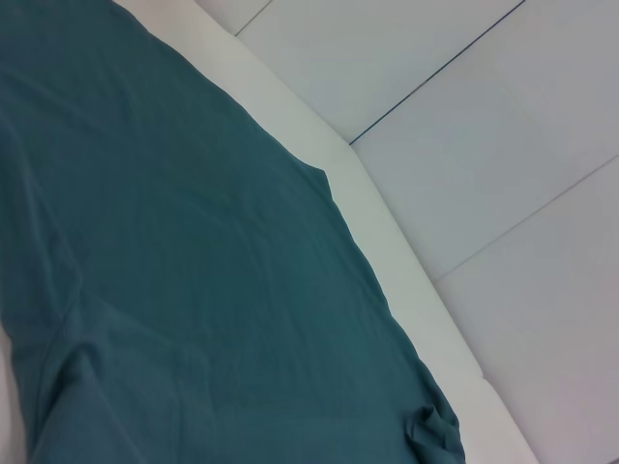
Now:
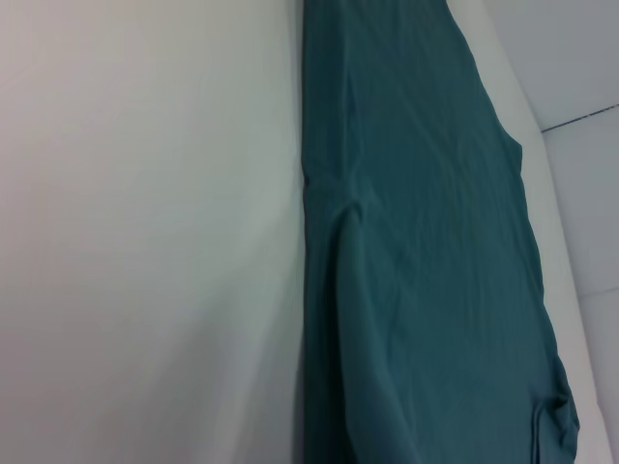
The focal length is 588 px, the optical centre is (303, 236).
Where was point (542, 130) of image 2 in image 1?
[350, 143]
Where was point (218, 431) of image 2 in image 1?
out of view
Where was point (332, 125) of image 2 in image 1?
[29, 266]
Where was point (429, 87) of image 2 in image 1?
[191, 158]
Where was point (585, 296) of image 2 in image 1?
[439, 279]
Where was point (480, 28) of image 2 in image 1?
[248, 74]
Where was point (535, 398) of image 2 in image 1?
[404, 415]
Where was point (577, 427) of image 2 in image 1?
[456, 427]
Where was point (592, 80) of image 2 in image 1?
[373, 85]
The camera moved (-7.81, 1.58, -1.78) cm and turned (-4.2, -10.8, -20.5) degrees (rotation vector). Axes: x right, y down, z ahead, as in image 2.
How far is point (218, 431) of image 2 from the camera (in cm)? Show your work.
Match in image 1: out of view, so can't triangulate
Depth: about 18.3 cm
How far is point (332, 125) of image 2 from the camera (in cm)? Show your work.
Match in image 1: (29, 266)
Lens distortion: small
With the camera's turn undone = (29, 266) rotated by (4.2, 10.8, 20.5) degrees = (165, 150)
Parallax in x = 165 - 332 = -167 px
Pixels from centre = 165 - 303 = -138 px
Depth = (focal length * move right - pixels from centre * move ahead) / parallax = (588 * (-7.81) - (-138) * (-1.78)) / (-167) = (-4592.28 - 245.64) / (-167) = -4837.92 / (-167) = 29.0 cm
